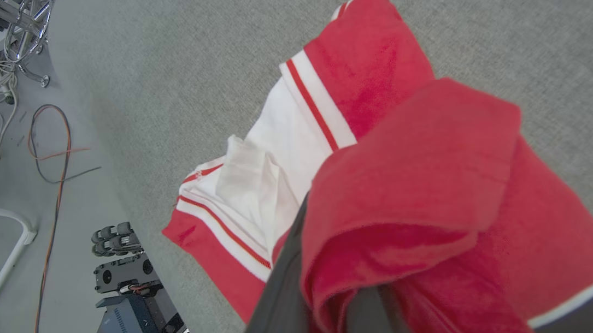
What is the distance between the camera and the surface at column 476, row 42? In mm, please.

125mm

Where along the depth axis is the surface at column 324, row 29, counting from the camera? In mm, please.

148mm

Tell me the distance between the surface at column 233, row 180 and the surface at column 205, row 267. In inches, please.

2.5in

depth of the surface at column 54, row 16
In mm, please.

338mm

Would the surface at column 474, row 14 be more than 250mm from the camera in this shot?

no

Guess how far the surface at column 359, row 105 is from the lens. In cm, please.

13.6cm

